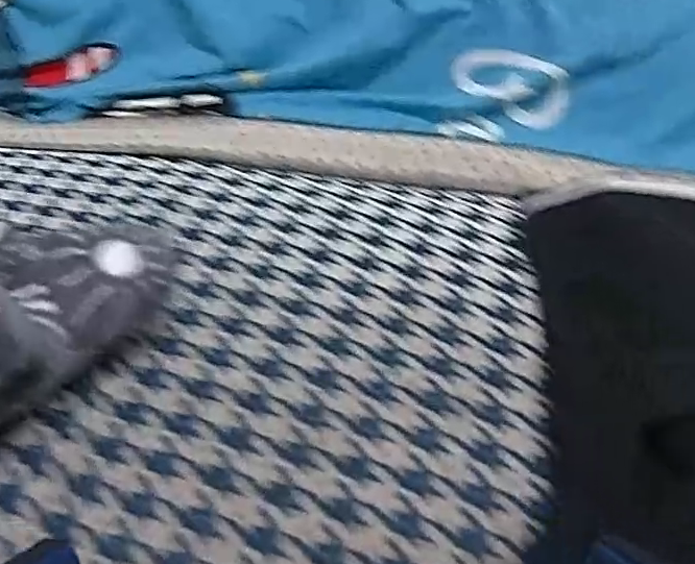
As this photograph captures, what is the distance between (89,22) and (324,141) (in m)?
0.21

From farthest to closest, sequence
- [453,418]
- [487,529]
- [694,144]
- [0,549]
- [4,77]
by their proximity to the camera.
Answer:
[4,77]
[694,144]
[453,418]
[487,529]
[0,549]

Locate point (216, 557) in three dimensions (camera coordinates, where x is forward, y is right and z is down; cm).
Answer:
(26.3, -4.7, 9.8)

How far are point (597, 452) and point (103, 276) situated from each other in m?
0.21

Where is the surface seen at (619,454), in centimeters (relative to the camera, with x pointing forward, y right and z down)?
(28.0, 10.4, 6.4)

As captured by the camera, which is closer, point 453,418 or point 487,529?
point 487,529

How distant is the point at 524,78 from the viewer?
48.8 cm

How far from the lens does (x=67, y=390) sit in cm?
32.4

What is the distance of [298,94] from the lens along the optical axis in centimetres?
51.1

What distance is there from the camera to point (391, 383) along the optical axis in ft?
1.12

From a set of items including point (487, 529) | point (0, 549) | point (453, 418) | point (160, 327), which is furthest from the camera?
point (160, 327)

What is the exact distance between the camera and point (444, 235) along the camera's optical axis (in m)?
0.44

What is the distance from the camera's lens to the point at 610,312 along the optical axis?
0.34m

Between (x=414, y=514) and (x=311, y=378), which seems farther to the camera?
(x=311, y=378)

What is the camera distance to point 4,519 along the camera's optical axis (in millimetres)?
259

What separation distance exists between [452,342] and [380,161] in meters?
0.17

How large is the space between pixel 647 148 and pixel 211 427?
1.107 feet

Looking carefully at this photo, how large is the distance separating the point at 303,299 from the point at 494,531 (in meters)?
0.16

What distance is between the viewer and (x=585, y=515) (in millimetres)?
258

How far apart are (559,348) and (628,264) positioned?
6.1cm

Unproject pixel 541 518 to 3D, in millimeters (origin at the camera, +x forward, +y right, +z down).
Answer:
(284, 75, 90)

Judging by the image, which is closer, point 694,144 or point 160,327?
point 160,327

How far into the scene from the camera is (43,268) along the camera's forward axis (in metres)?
0.30
